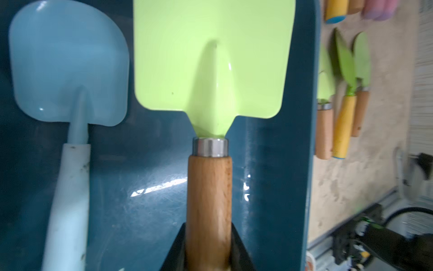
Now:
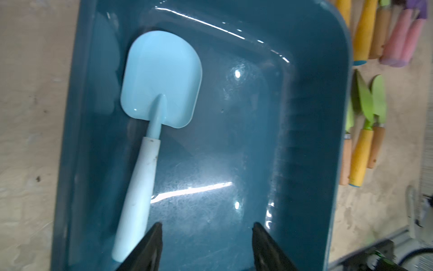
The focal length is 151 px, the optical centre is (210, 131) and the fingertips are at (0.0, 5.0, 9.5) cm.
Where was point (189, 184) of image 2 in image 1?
[142, 188]
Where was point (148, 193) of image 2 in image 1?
[79, 211]
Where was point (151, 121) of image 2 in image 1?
[71, 122]
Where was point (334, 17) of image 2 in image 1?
out of view
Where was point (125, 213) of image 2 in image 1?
[48, 241]
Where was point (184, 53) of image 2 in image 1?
[97, 26]
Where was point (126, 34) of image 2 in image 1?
[5, 8]
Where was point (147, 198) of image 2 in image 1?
[77, 218]
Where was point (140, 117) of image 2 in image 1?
[52, 119]
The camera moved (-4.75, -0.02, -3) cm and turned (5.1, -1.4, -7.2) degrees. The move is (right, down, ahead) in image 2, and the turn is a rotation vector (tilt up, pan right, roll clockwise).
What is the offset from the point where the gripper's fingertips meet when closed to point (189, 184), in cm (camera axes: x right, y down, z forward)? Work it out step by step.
In image 1: (142, 188)
Lens distortion: small
With the camera's turn undone = (142, 188) rotated by (-5.1, 1.4, 7.2) degrees = (136, 194)
Parallax in x = 136 − 189 = -53 px
Pixels from centre = 136 − 210 = -74 px
Depth = (focal length × move right − pixels from centre × move ahead) ÷ parallax = (151 × (-4.75) − (-74) × (-3)) ÷ (-53) = (-717.25 − 222) ÷ (-53) = -939.25 ÷ (-53) = 17.7 cm
Right of the camera ≈ -2.4 cm
Down from the camera ≈ 5.8 cm
Offset = (right, down, depth) − fingertips = (-2.4, 5.8, 17.7) − (0.0, 5.0, 9.5) = (-2.4, 0.8, 8.2) cm
If I closed now, would that point be between the fingertips? no
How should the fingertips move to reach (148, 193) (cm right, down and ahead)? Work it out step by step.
In image 1: (79, 211)
Lens distortion: small
With the camera's turn undone = (79, 211) rotated by (-5.1, 1.4, 7.2) degrees = (69, 209)
Parallax in x = 69 − 148 = -79 px
Pixels from centre = 69 − 210 = -141 px
Depth = (focal length × move right − pixels from centre × move ahead) ÷ parallax = (151 × (-4.75) − (-141) × (-3)) ÷ (-79) = (-717.25 − 423) ÷ (-79) = -1140.25 ÷ (-79) = 14.4 cm
Right of the camera ≈ -5.8 cm
Down from the camera ≈ 5.5 cm
Offset = (right, down, depth) − fingertips = (-5.8, 5.5, 14.4) − (0.0, 5.0, 9.5) = (-5.8, 0.5, 4.9) cm
If I closed now, would that point be between the fingertips? no
